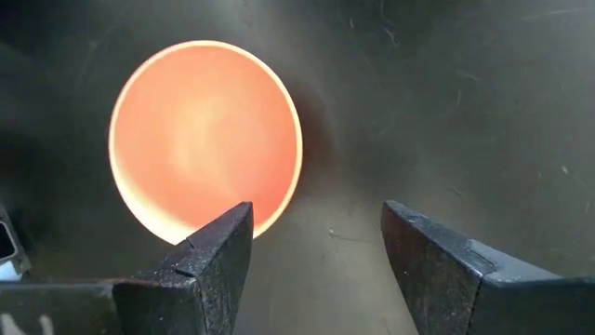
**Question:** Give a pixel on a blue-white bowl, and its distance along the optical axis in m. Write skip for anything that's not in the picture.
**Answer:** skip

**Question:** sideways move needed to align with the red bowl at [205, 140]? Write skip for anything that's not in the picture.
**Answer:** Roughly 0.096m left.

